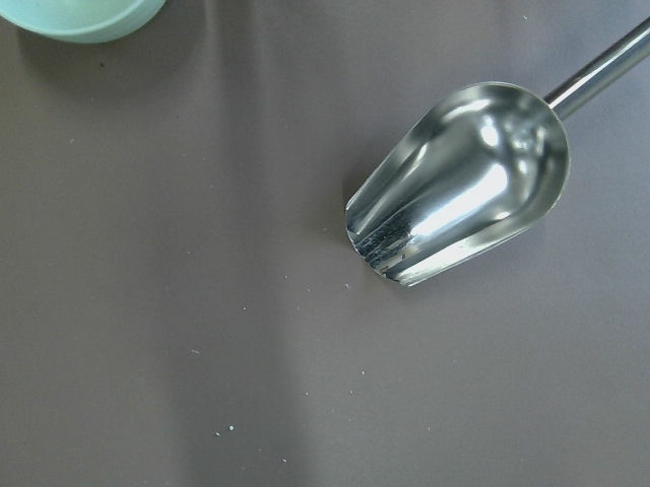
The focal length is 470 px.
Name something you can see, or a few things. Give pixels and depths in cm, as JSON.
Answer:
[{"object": "metal scoop", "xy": [457, 183], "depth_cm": 30.5}]

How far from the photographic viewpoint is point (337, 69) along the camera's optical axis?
0.33m

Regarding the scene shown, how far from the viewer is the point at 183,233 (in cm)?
33.4

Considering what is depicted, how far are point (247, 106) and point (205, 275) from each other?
12.4 cm

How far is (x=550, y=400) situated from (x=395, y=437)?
113mm

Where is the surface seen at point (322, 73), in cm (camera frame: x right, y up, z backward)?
(-0.3, 11.9, -33.0)

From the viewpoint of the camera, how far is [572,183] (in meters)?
0.33

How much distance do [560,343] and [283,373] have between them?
196 mm

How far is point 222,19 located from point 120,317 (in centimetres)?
22.4

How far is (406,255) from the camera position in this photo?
0.32 m

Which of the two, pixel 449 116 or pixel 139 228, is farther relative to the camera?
pixel 139 228

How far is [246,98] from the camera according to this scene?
0.33m

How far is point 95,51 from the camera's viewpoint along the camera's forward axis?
33.3 cm

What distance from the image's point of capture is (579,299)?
12.95 inches

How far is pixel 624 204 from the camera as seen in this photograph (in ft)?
1.07

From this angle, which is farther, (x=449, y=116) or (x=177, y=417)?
(x=177, y=417)

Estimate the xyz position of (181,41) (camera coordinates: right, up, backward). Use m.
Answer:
(-0.103, 0.142, -0.332)
